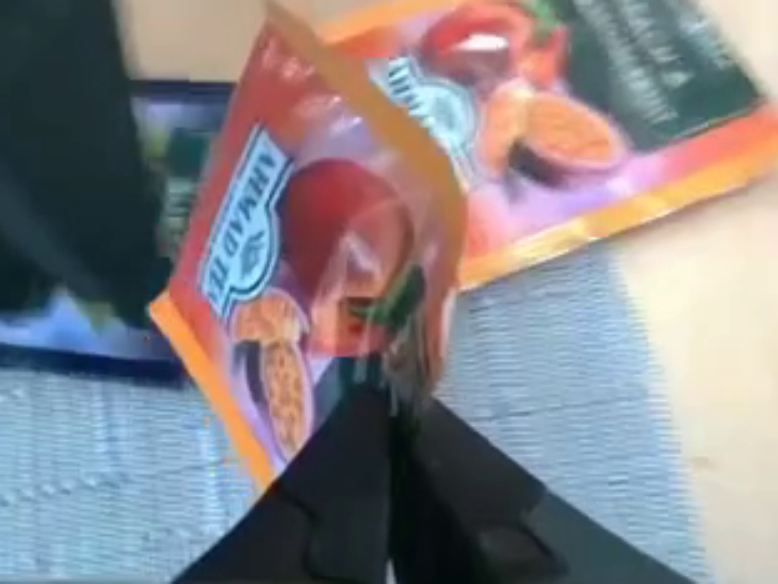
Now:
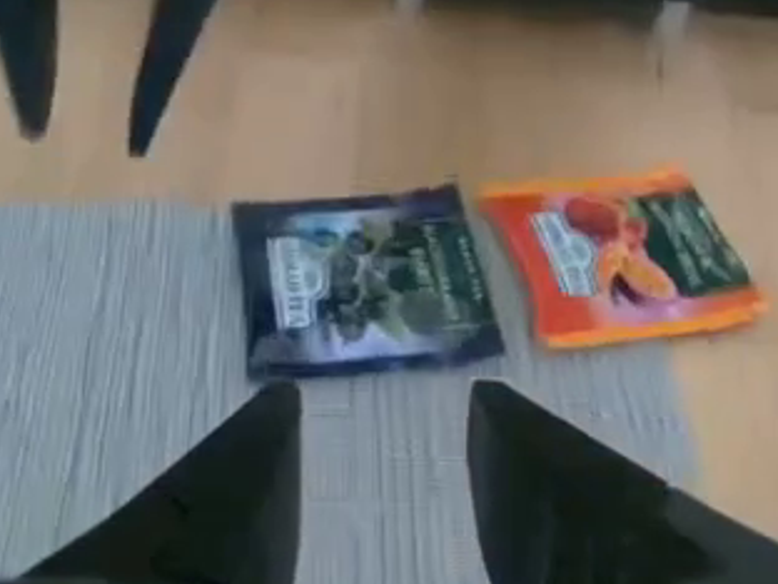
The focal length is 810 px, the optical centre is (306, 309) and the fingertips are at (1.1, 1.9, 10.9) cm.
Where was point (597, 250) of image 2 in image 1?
[480, 106]
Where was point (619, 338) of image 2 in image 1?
[520, 261]
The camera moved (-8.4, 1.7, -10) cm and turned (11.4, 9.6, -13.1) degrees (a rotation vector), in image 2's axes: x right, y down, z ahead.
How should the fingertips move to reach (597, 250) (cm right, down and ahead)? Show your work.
In image 1: (480, 106)
Lens distortion: small
Corrected for the turn = (480, 106) rotated by (-11.4, -9.6, 13.1) degrees = (361, 300)
Parallax in x = 361 − 597 = -236 px
Pixels from centre = 361 − 306 = 55 px
Depth = (focal length × move right − pixels from centre × move ahead) ÷ parallax = (810 × (-8.4) − 55 × (-10)) ÷ (-236) = (-6804 − (-550)) ÷ (-236) = -6254 ÷ (-236) = 26.5 cm
Right of the camera = (x − centre x) × depth ÷ focal length = (597 − 306) × 26.5 ÷ 810 = 9.5 cm
Down from the camera = (y − centre y) × depth ÷ focal length = (250 − 309) × 26.5 ÷ 810 = -1.9 cm
Offset = (right, down, depth) − fingertips = (9.5, -1.9, 26.5) − (1.1, 1.9, 10.9) = (8.4, -3.8, 15.6) cm
If I closed now, would that point be between the fingertips? no
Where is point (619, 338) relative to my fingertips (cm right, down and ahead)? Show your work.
In image 1: (520, 261)
Lens distortion: small
Corrected for the turn = (520, 261) rotated by (-11.4, -9.6, 13.1) degrees = (369, 455)
Parallax in x = 369 − 619 = -250 px
Pixels from centre = 369 − 306 = 63 px
Depth = (focal length × move right − pixels from centre × move ahead) ÷ parallax = (810 × (-8.4) − 63 × (-10)) ÷ (-250) = (-6804 − (-630)) ÷ (-250) = -6174 ÷ (-250) = 24.7 cm
Right of the camera = (x − centre x) × depth ÷ focal length = (619 − 306) × 24.7 ÷ 810 = 9.5 cm
Down from the camera = (y − centre y) × depth ÷ focal length = (338 − 309) × 24.7 ÷ 810 = 0.9 cm
Offset = (right, down, depth) − fingertips = (9.5, 0.9, 24.7) − (1.1, 1.9, 10.9) = (8.4, -1.0, 13.8) cm
If I closed now, would that point be between the fingertips? no
